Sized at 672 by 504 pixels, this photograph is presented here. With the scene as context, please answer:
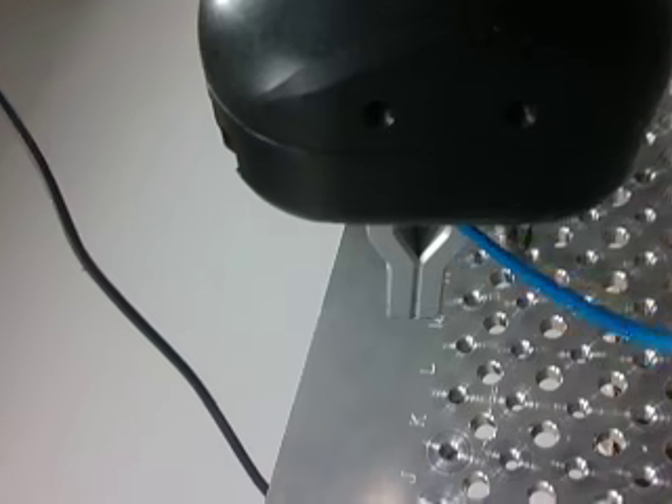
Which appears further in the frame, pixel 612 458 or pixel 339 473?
pixel 339 473

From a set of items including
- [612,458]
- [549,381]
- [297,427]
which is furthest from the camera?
[297,427]

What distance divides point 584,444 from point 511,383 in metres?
0.03

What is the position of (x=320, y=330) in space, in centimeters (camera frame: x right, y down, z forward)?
(-0.6, 3.2, 25.8)

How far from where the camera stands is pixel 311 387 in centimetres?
24.5

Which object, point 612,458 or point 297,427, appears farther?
point 297,427

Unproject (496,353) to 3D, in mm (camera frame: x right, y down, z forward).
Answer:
(58, 37, 228)

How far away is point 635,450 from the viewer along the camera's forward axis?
0.20m

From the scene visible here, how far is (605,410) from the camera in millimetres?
205

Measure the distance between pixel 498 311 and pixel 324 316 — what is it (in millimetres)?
71

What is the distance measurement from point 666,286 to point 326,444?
134 mm

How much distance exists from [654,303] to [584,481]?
0.07 meters

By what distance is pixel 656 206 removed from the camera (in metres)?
0.24

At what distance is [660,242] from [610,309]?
34 mm

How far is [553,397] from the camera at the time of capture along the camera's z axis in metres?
0.21

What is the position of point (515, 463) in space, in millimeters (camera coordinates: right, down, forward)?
(59, 69, 205)

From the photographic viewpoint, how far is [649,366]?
20.8cm

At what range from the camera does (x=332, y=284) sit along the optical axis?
27.0cm

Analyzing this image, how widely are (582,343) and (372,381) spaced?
0.08m

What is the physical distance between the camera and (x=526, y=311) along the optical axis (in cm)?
23.4

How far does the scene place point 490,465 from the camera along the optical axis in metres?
0.21

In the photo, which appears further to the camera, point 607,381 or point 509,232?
point 509,232

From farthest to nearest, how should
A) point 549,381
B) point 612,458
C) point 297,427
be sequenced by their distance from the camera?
point 297,427 → point 549,381 → point 612,458
